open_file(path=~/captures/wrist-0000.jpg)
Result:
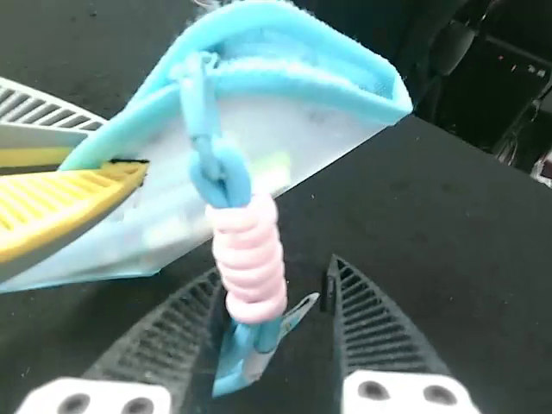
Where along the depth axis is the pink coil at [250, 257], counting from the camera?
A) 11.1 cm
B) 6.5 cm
A) 11.1 cm
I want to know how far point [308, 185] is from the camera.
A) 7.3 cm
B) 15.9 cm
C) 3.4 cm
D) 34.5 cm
D) 34.5 cm
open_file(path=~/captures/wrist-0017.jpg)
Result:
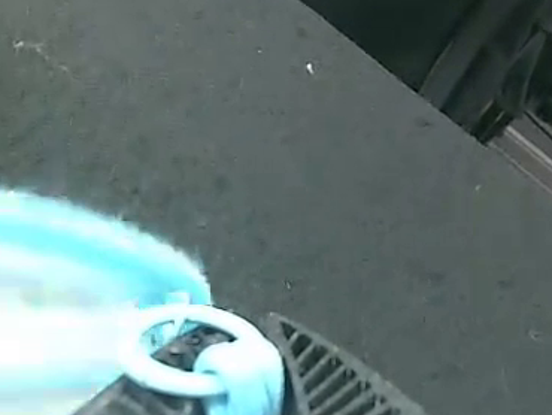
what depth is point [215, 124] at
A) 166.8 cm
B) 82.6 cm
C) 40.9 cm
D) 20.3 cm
C) 40.9 cm
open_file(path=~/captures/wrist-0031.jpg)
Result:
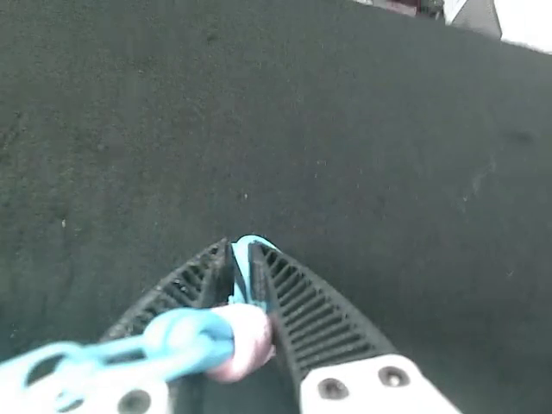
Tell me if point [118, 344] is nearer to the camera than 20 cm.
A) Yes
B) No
A) Yes
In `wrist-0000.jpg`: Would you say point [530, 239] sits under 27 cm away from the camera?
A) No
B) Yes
A) No
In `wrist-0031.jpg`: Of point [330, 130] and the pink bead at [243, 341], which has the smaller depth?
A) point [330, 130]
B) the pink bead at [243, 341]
B) the pink bead at [243, 341]
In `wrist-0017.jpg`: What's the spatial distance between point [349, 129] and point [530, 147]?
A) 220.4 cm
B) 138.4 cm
B) 138.4 cm
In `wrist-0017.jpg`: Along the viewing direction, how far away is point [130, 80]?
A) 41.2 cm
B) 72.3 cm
A) 41.2 cm
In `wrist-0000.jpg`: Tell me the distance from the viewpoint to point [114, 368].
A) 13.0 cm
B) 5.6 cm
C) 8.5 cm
C) 8.5 cm
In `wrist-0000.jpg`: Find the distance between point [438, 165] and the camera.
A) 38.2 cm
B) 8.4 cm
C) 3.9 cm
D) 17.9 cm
A) 38.2 cm
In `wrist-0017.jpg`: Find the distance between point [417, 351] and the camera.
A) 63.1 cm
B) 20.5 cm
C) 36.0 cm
C) 36.0 cm
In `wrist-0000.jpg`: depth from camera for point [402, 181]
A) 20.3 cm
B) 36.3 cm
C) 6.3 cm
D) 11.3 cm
B) 36.3 cm
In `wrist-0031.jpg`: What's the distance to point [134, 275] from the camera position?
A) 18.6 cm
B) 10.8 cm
A) 18.6 cm
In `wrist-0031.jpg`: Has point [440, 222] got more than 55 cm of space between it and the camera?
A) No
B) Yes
A) No
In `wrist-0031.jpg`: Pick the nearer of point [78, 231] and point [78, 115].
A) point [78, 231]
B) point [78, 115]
A) point [78, 231]
